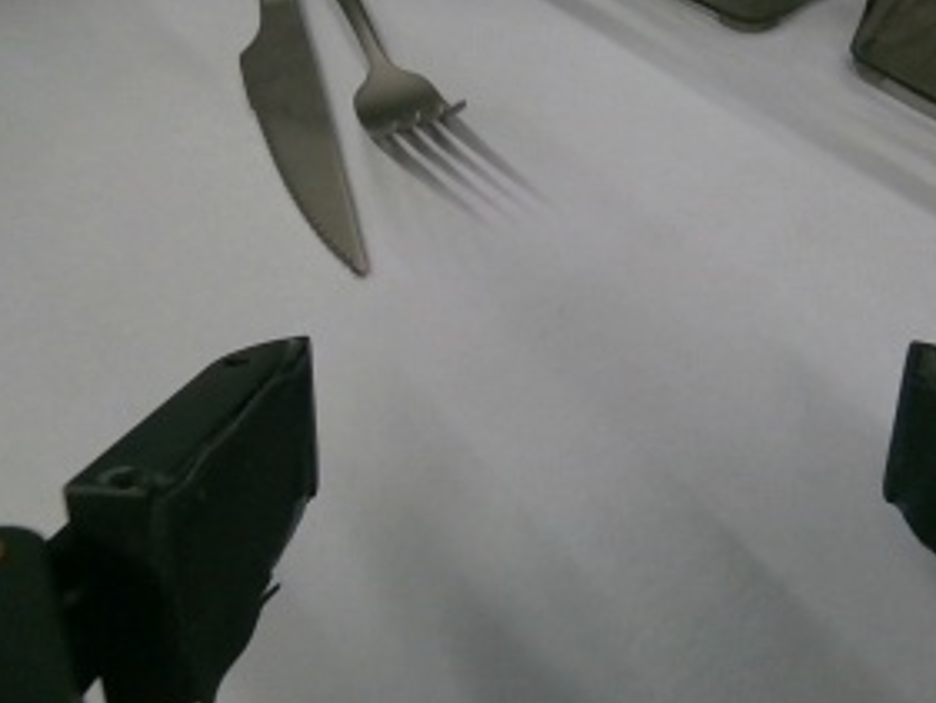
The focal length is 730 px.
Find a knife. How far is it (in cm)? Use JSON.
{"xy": [288, 94], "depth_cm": 20.2}
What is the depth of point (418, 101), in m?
0.20
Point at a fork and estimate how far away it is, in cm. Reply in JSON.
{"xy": [398, 104], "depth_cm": 19.6}
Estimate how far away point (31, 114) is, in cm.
20.7
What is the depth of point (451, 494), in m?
0.13
